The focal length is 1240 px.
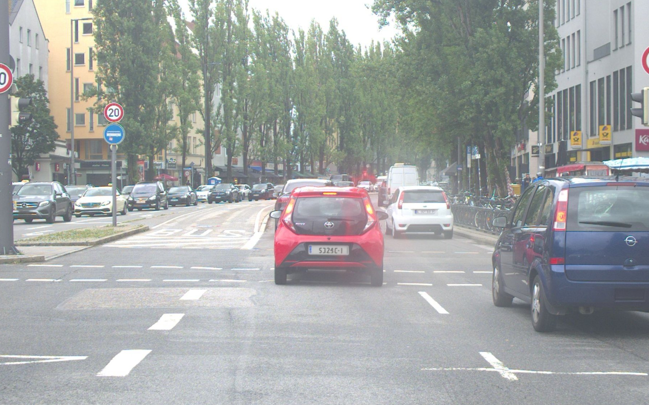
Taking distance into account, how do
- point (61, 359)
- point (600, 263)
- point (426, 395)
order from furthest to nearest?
point (600, 263), point (61, 359), point (426, 395)

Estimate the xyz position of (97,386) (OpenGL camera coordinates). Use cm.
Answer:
(-165, -133, -898)

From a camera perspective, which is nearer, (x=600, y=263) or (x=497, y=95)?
(x=600, y=263)

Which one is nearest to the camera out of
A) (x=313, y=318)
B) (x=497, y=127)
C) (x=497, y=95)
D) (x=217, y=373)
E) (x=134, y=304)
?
(x=217, y=373)

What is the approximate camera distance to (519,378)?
9.70m

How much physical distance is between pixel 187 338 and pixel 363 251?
595 centimetres

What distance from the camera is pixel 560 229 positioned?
12.1 metres

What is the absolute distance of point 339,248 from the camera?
1760 centimetres

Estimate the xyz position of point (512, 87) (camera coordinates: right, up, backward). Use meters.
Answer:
(9.33, 5.66, -61.21)

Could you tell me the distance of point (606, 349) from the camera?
37.5ft

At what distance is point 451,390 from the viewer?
9174 millimetres

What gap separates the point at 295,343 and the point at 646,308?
3.31 m

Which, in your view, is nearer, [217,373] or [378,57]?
[217,373]

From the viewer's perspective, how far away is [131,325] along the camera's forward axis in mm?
12784

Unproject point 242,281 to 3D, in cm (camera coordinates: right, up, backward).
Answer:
(-122, -117, -1839)

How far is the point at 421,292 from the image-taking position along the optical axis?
55.5ft

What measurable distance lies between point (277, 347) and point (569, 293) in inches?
113

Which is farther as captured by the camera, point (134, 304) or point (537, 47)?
point (537, 47)

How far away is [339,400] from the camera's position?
8.65m

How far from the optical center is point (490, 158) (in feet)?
239

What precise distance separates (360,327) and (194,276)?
6540 millimetres

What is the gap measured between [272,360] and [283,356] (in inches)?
6.0

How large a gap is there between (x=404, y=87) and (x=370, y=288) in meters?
49.6
